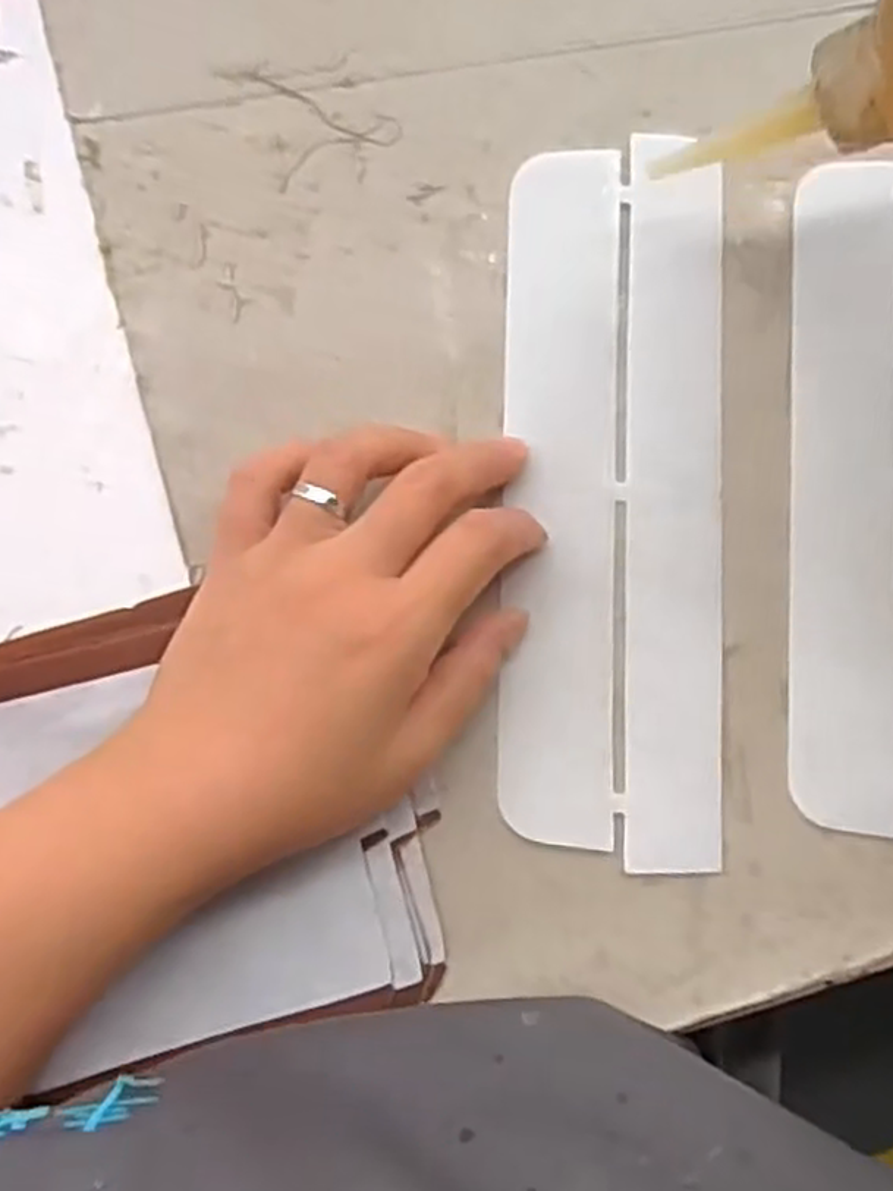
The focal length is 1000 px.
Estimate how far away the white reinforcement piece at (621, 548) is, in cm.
31.3
